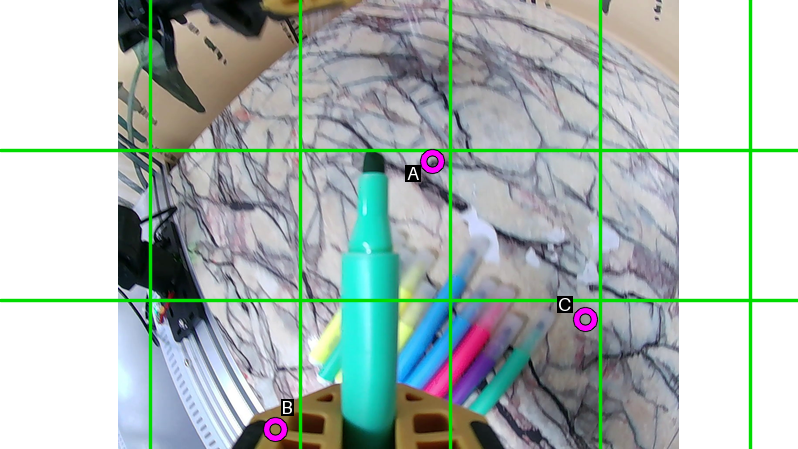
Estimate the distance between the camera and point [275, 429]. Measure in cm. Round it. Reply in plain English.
6 cm, roughly.

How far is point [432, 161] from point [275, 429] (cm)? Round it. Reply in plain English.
Roughly 26 cm in a straight line.

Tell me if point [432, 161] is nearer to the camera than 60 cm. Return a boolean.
True

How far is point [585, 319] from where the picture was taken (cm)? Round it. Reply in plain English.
Roughly 17 cm.

